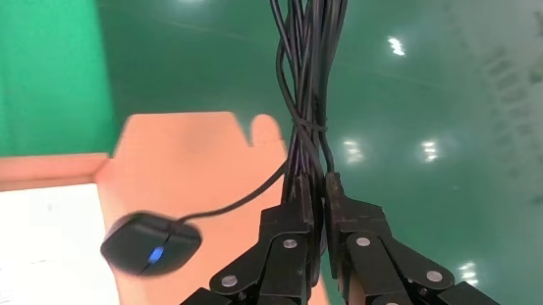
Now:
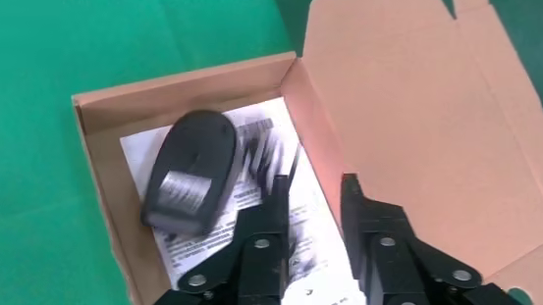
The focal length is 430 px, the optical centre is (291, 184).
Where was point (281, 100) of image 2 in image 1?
[93, 186]
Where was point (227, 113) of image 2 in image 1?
[40, 189]
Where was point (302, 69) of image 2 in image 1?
[113, 166]
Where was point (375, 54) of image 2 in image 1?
[175, 166]
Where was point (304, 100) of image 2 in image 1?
[114, 188]
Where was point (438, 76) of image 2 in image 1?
[225, 190]
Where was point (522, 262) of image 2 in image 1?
out of view
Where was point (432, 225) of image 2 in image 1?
out of view
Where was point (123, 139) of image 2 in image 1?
out of view
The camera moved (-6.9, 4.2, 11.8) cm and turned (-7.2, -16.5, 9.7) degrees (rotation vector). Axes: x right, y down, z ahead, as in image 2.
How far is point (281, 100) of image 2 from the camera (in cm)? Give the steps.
Same point in image 1: (93, 186)
Lens distortion: small
Corrected for the turn = (93, 186) rotated by (7.2, 16.5, -9.7) degrees = (227, 155)
Disparity in y = 155 - 100 = 55 px
Pixels from centre = 155 - 184 = -29 px
Depth = (focal length * move down - pixels from centre * move ahead) / disparity = (430 * 4.2 - (-29) * 11.8) / 55 = (1806 - (-342.2)) / 55 = 2148.2 / 55 = 39.1 cm
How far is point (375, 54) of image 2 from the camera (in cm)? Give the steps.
Same point in image 1: (175, 166)
Lens distortion: small
Corrected for the turn = (175, 166) rotated by (7.2, 16.5, -9.7) degrees = (295, 122)
Disparity in x = 295 - 375 = -80 px
Pixels from centre = 295 - 291 = 4 px
Depth = (focal length * move right - pixels from centre * move ahead) / disparity = (430 * (-6.9) - 4 * 11.8) / (-80) = (-2967 - 47.2) / (-80) = -3014.2 / (-80) = 37.7 cm
